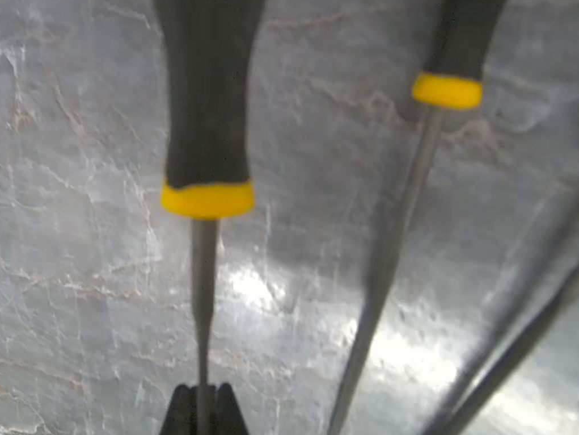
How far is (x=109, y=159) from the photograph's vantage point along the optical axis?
126mm

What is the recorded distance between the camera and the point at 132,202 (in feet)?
0.427

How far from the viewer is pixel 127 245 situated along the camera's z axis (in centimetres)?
13.6

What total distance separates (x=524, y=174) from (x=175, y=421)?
3.80 inches

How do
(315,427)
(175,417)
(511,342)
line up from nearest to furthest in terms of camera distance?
(175,417) < (511,342) < (315,427)

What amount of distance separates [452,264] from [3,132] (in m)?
0.164

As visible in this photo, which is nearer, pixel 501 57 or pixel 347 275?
pixel 501 57

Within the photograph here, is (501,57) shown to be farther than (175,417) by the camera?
Yes

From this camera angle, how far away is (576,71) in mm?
98

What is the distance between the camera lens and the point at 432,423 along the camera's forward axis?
133 mm

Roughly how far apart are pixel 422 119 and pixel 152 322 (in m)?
0.113

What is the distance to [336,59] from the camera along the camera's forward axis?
0.343 feet

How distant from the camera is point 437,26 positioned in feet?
0.324

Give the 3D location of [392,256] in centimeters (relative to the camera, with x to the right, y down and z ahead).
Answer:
(2.7, 1.0, 11.9)

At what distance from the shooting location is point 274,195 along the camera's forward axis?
0.119 m

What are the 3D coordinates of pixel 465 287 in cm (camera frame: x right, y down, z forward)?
(4.5, 1.7, 11.8)

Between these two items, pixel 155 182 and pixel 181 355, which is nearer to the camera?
pixel 155 182

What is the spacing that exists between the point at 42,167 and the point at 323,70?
11.2 cm

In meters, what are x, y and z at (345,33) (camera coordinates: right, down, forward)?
(0.014, -0.045, 0.102)

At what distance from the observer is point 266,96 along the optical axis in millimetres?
110

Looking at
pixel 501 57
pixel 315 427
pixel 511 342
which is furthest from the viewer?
pixel 315 427

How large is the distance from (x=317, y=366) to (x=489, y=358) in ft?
0.155

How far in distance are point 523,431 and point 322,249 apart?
70 millimetres
